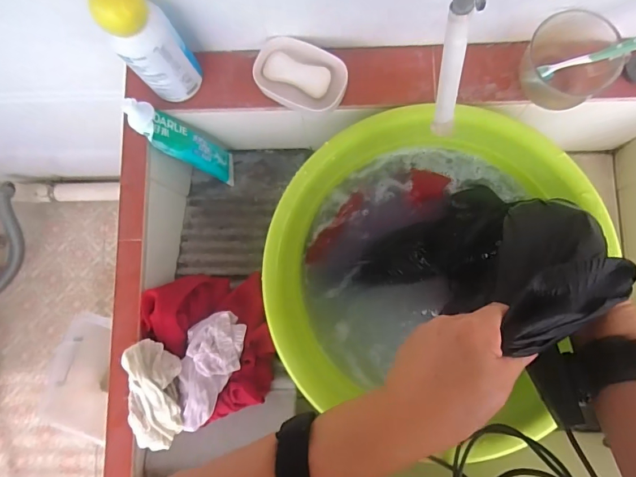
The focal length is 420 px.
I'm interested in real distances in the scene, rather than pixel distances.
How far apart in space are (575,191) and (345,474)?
434 mm

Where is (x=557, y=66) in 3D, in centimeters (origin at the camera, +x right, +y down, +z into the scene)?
(28.9, -20.7, 49.0)

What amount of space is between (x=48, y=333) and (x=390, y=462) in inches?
51.39

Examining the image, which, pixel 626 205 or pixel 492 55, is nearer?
pixel 492 55

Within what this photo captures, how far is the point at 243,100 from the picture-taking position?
1.841 ft

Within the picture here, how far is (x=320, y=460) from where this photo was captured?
0.877ft

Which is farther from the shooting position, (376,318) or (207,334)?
(376,318)

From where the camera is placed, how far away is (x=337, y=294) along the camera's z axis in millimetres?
583

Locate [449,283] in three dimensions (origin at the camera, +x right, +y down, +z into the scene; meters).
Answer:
(0.183, 0.063, 0.571)

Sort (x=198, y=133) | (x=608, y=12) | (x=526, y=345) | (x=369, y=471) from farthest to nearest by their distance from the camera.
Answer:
(x=198, y=133)
(x=608, y=12)
(x=526, y=345)
(x=369, y=471)

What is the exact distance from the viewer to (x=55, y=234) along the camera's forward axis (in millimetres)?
1282

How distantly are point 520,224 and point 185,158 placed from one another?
447 mm

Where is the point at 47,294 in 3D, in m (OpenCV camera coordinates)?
(-0.781, 0.163, 1.269)

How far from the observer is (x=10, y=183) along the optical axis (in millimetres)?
1180

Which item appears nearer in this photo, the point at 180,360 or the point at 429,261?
the point at 180,360

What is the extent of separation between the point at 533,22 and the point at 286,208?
0.38 m

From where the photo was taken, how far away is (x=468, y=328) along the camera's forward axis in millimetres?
286

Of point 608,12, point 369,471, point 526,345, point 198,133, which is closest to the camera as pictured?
point 369,471

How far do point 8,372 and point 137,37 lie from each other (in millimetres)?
1193

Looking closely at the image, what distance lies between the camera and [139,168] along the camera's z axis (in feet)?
1.84

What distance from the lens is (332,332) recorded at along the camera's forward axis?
1.884 feet

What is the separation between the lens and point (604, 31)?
0.47 m

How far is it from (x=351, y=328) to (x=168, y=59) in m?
0.40
